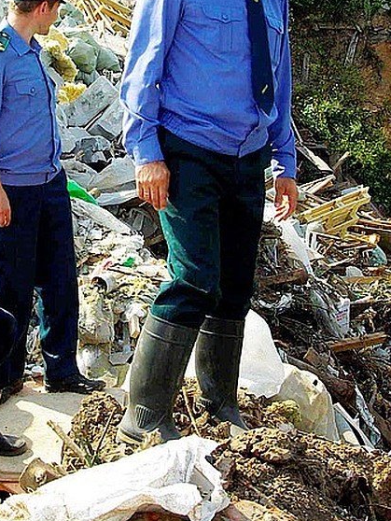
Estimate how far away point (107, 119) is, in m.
8.109
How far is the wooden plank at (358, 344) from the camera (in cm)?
623.2
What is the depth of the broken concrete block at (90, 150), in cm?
771.5
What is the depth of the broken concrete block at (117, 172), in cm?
721.1
